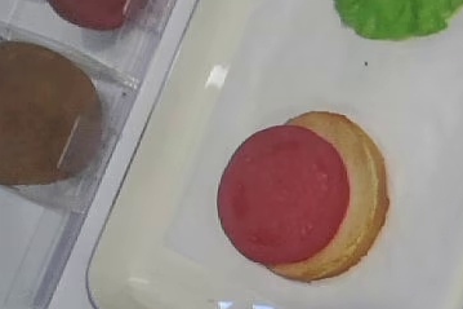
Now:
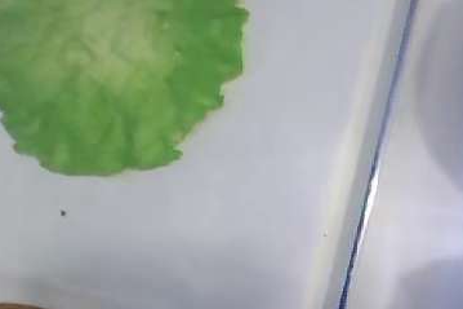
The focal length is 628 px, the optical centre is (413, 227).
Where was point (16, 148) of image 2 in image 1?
[342, 22]
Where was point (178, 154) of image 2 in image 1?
[445, 25]
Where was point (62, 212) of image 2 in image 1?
[365, 63]
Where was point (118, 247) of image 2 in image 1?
[398, 86]
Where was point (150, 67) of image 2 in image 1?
out of view
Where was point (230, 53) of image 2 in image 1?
out of view
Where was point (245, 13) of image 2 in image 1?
out of view
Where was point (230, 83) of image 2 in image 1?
out of view
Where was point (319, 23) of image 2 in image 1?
out of view
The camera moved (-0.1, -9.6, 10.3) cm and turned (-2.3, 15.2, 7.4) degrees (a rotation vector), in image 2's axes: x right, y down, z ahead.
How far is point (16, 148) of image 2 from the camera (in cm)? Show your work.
Same point in image 1: (342, 22)
Lens distortion: small
Without the rotation = (342, 22) rotated by (2.3, -15.2, -7.4) degrees = (131, 0)
Disparity in y = 0 - 148 = -148 px
Pixels from centre = 0 - 227 = -227 px
Depth = (focal length * move down - pixels from centre * move ahead) / disparity = (628 * (-9.6) - (-227) * 10.3) / (-148) = (-6028.8 - (-2338.1)) / (-148) = -3690.7 / (-148) = 24.9 cm
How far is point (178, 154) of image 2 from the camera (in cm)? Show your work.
Same point in image 1: (445, 25)
Lens distortion: small
Without the rotation = (445, 25) rotated by (2.3, -15.2, -7.4) degrees = (246, -1)
Disparity in y = -1 - 154 = -155 px
Pixels from centre = -1 - 227 = -228 px
Depth = (focal length * move down - pixels from centre * move ahead) / disparity = (628 * (-9.6) - (-228) * 10.3) / (-155) = (-6028.8 - (-2348.4)) / (-155) = -3680.4 / (-155) = 23.7 cm
